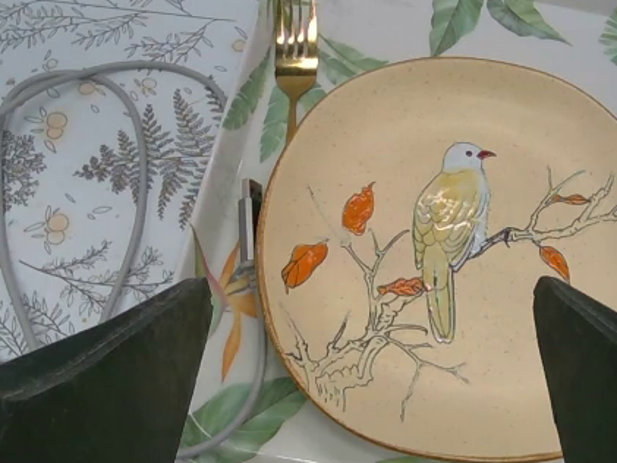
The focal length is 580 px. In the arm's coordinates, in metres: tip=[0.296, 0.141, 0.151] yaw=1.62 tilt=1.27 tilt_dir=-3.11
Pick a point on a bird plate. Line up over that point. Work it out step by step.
Bird plate: pixel (471, 249)
Going straight down, the gripper lands at: (355, 362)
Error right in the picture ≈ 0.056 m
Error up in the picture ≈ 0.056 m
Picture right, in the arm's axes = (cos(yaw), sin(yaw)) = (cos(1.62), sin(1.62)) = (-0.049, 0.999)
Picture up, in the arm's axes = (-sin(yaw), cos(yaw)) = (-0.999, -0.049)
Move = error right · picture right + error up · picture up = 0.056 · (-0.049, 0.999) + 0.056 · (-0.999, -0.049) = (-0.059, 0.053) m
Goal = tip + move = (0.296, 0.141) + (-0.059, 0.053) = (0.237, 0.194) m
Length of the move = √((-0.059)² + 0.053²) = 0.079 m
Lined up before moving (within 0.02 m)? 0.079 ≥ 0.02, so no
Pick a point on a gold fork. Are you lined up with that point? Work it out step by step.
Gold fork: pixel (293, 44)
Going straight down, the gripper lands at: (355, 362)
Error right in the picture ≈ -0.038 m
Error up in the picture ≈ 0.175 m
Picture right, in the arm's axes = (cos(yaw), sin(yaw)) = (cos(1.62), sin(1.62)) = (-0.049, 0.999)
Picture up, in the arm's axes = (-sin(yaw), cos(yaw)) = (-0.999, -0.049)
Move = error right · picture right + error up · picture up = -0.038 · (-0.049, 0.999) + 0.175 · (-0.999, -0.049) = (-0.173, -0.047) m
Goal = tip + move = (0.296, 0.141) + (-0.173, -0.047) = (0.123, 0.094) m
Length of the move = √((-0.173)² + (-0.047)²) = 0.179 m
Lined up (within 0.02 m)? 0.179 ≥ 0.02, so no
